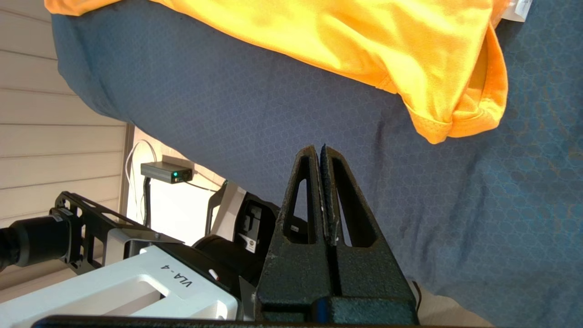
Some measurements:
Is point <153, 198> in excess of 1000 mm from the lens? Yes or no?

Yes

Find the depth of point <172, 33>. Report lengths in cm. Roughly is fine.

Approx. 33 cm

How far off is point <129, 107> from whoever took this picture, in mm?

Approx. 418 mm

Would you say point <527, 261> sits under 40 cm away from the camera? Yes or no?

Yes

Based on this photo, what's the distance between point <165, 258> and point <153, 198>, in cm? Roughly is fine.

Approx. 105 cm

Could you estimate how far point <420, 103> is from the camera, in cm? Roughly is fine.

Approx. 16 cm

